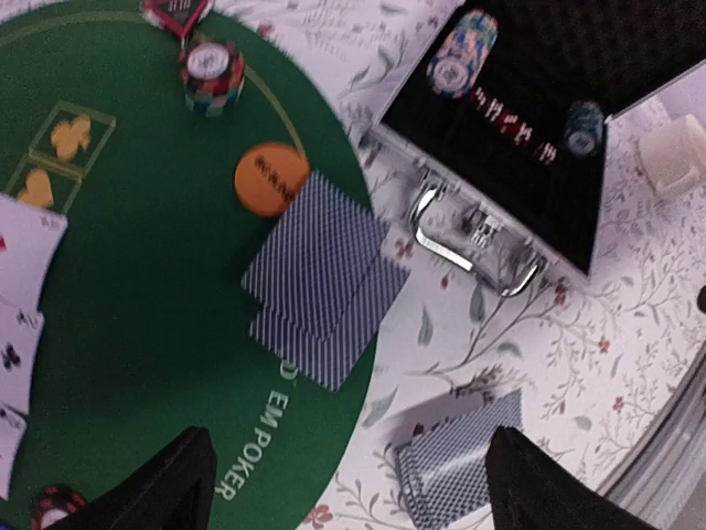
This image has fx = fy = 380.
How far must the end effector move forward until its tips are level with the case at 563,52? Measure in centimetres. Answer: 29.5 cm
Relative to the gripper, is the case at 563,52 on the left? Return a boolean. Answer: false
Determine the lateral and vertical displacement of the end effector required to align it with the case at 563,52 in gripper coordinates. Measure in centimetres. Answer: right 21.2 cm; up 14.8 cm
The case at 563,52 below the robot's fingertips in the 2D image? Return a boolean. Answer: false
